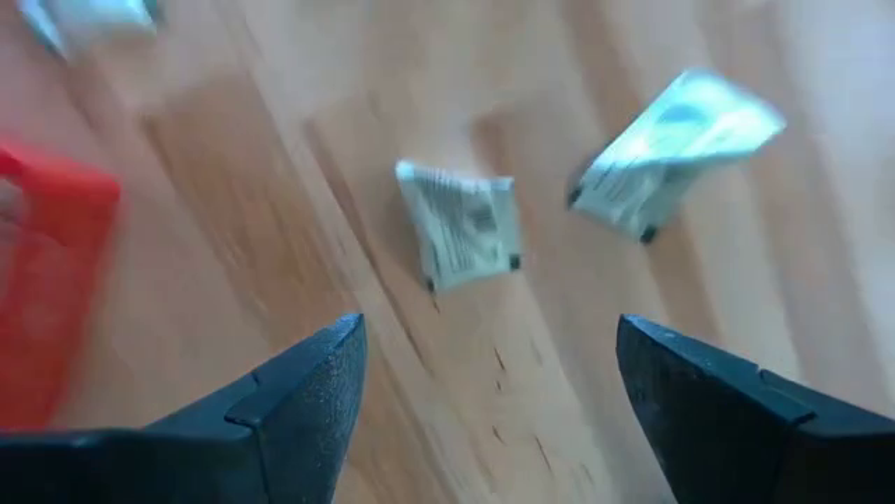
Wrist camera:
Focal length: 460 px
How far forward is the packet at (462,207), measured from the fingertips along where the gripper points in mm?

39 mm along the approach axis.

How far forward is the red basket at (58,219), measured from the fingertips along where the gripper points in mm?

27 mm along the approach axis.

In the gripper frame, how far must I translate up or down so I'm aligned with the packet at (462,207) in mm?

Moving 20 mm up aligns it.

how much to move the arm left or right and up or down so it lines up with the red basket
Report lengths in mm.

You'd go 123 mm left and 20 mm up.

